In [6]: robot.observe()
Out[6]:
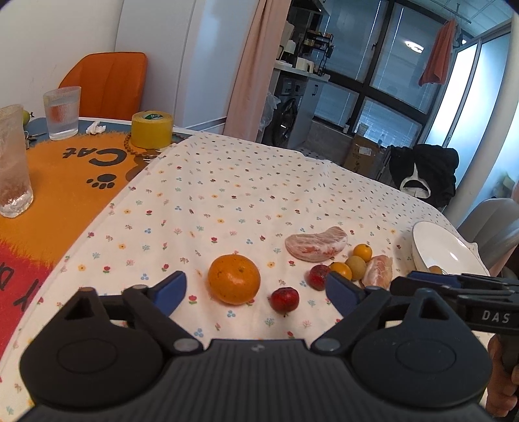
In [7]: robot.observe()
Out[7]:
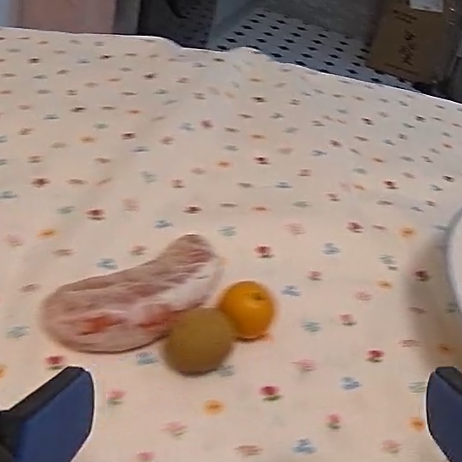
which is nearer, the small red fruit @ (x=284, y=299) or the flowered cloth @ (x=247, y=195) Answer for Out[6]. small red fruit
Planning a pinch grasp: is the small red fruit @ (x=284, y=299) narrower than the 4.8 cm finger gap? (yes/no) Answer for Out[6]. yes
